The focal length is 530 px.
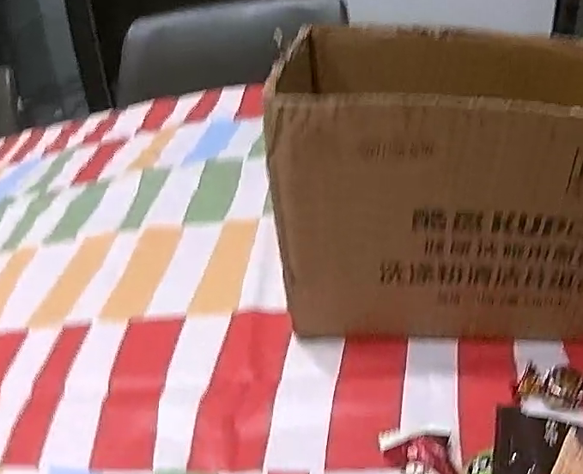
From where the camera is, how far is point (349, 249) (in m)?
0.263

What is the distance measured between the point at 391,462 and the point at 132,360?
0.178m

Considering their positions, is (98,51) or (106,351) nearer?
(106,351)

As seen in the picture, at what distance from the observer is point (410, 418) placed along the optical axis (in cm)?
25.5

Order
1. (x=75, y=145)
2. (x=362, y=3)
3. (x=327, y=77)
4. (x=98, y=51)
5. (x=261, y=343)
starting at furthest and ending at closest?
(x=98, y=51), (x=362, y=3), (x=75, y=145), (x=327, y=77), (x=261, y=343)

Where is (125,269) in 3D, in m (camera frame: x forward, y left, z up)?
(0.404, 0.131, -0.019)

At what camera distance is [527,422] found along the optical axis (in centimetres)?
20.9

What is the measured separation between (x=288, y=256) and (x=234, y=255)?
12.7 centimetres

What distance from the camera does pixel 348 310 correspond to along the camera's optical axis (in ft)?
0.952

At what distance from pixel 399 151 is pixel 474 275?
8.2cm

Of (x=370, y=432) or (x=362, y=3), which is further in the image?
(x=362, y=3)

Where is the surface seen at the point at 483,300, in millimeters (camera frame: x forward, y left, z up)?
(269, -103, -32)

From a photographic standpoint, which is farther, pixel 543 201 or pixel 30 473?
pixel 30 473

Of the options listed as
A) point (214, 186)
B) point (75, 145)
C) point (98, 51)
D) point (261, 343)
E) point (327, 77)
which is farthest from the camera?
point (98, 51)

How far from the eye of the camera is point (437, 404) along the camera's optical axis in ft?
0.856

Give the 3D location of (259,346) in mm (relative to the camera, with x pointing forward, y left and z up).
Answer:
(314, 20, -65)

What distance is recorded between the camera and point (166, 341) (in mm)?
332

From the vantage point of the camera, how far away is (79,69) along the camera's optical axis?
5.266 feet

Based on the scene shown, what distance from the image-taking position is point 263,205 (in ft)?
1.465

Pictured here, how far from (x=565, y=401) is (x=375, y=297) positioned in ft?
0.386

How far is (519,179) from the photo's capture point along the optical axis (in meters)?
0.222

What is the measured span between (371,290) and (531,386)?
10.1 centimetres

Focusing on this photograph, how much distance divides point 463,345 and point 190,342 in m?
0.169
